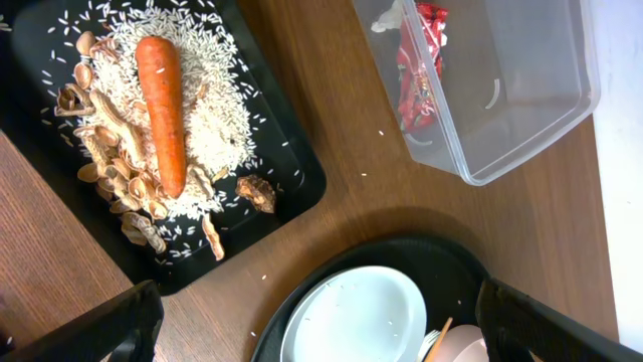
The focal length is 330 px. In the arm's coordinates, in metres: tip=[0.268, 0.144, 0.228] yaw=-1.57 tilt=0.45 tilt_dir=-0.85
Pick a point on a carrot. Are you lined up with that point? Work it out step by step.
Carrot: at (157, 54)
Spot straight below the gripper: (236, 178)
Offset right in the image ≈ -0.061 m
Offset up in the image ≈ 0.103 m
Image right, in the arm's axes = (cos(yaw), sin(yaw)) = (cos(-1.57), sin(-1.57)) = (0.001, -1.000)
Image up, in the arm's axes = (-sin(yaw), cos(yaw)) = (1.000, 0.001)
Move = offset right × image right + offset up × image up = -0.061 × (0.001, -1.000) + 0.103 × (1.000, 0.001) = (0.103, 0.061) m
Target = tip + move = (0.268, 0.144) + (0.103, 0.061) = (0.371, 0.205) m
Length of the move = √(0.103² + 0.061²) = 0.120 m
Lined up (within 0.02 m)? 0.120 ≥ 0.02, so no
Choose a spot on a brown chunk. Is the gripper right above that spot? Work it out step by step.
Brown chunk: at (255, 190)
Spot straight below the gripper: (236, 178)
Offset right in the image ≈ 0.015 m
Offset up in the image ≈ -0.010 m
Image right, in the arm's axes = (cos(yaw), sin(yaw)) = (cos(-1.57), sin(-1.57)) = (0.001, -1.000)
Image up, in the arm's axes = (-sin(yaw), cos(yaw)) = (1.000, 0.001)
Move = offset right × image right + offset up × image up = 0.015 × (0.001, -1.000) + (-0.010) × (1.000, 0.001) = (-0.010, -0.015) m
Target = tip + move = (0.268, 0.144) + (-0.010, -0.015) = (0.258, 0.129) m
Length of the move = √((-0.010)² + (-0.015)²) = 0.018 m
Lined up (within 0.02 m)? 0.018 < 0.02, so yes
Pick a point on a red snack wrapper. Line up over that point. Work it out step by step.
Red snack wrapper: at (416, 109)
Spot straight below the gripper: (236, 178)
Offset right in the image ≈ 0.161 m
Offset up in the image ≈ 0.068 m
Image right, in the arm's axes = (cos(yaw), sin(yaw)) = (cos(-1.57), sin(-1.57)) = (0.001, -1.000)
Image up, in the arm's axes = (-sin(yaw), cos(yaw)) = (1.000, 0.001)
Move = offset right × image right + offset up × image up = 0.161 × (0.001, -1.000) + 0.068 × (1.000, 0.001) = (0.068, -0.161) m
Target = tip + move = (0.268, 0.144) + (0.068, -0.161) = (0.336, -0.017) m
Length of the move = √(0.068² + (-0.161)²) = 0.175 m
Lined up before the move (within 0.02 m)? 0.175 ≥ 0.02, so no
